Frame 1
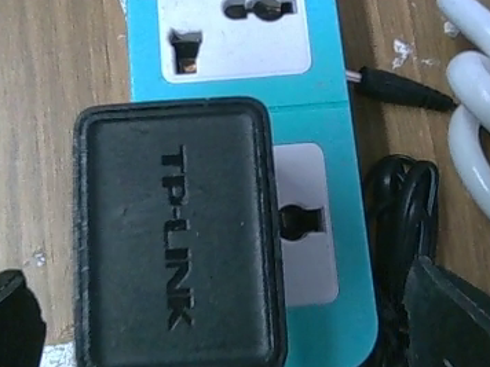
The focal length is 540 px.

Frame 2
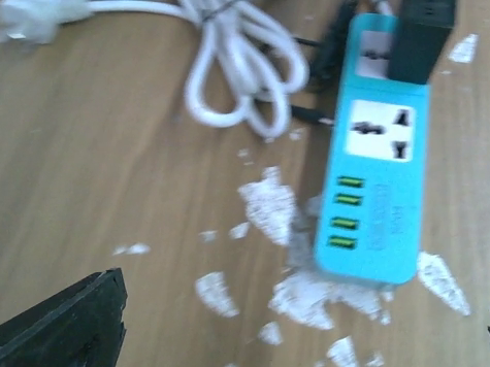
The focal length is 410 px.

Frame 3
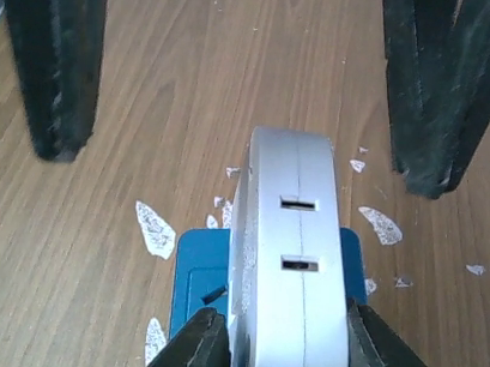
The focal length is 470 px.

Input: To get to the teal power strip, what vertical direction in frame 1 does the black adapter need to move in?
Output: up
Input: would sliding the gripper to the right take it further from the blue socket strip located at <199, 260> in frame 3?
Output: yes
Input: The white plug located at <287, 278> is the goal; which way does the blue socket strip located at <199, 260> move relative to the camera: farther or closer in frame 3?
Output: closer
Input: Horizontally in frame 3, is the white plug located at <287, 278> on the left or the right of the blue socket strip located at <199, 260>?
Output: right
